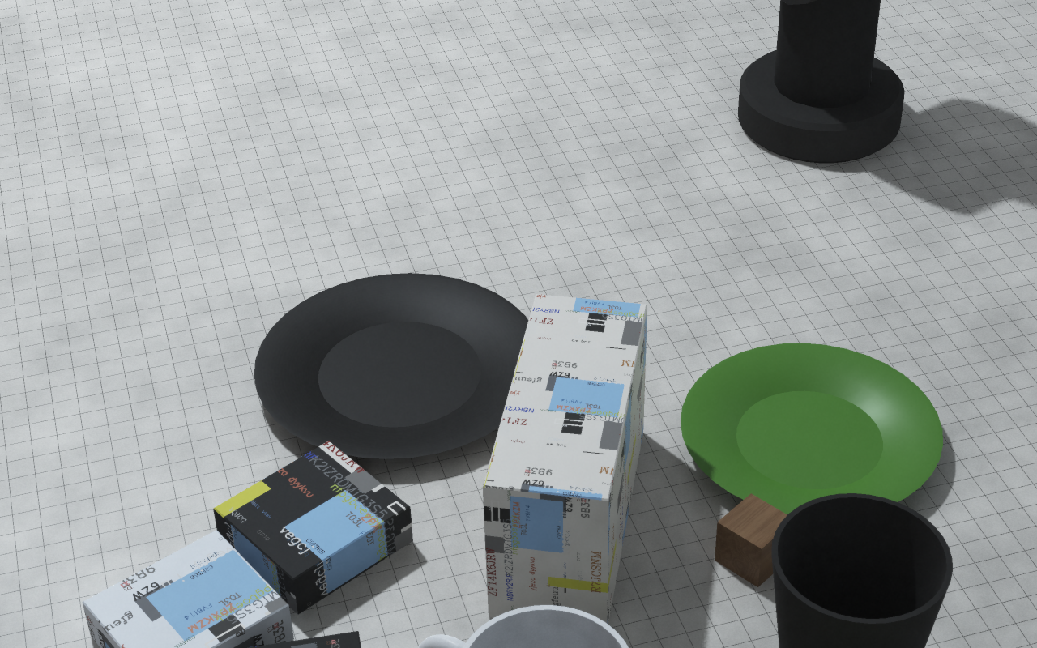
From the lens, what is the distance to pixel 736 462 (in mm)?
1091

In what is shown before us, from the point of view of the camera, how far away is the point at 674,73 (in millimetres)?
1464

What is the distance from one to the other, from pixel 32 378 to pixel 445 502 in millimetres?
302

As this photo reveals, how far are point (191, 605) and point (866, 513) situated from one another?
1.205 ft

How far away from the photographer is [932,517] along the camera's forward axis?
3.488ft

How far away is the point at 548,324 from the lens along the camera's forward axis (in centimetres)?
104.8

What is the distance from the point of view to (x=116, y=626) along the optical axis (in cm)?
97.0

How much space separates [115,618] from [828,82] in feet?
2.208

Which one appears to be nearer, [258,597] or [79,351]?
[258,597]

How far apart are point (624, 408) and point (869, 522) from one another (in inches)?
5.83

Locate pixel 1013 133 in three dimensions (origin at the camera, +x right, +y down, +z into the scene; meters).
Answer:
(0.383, -0.147, 1.385)

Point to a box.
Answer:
(314, 525)

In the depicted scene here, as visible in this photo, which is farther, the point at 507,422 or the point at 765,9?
the point at 765,9

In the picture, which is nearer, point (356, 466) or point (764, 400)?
point (356, 466)

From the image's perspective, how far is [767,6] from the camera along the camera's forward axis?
1548 mm

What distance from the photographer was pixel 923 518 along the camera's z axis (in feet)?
2.992

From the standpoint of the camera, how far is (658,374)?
1170 mm

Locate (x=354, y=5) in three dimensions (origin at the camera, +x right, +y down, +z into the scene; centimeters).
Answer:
(-14.3, -27.8, 156.4)
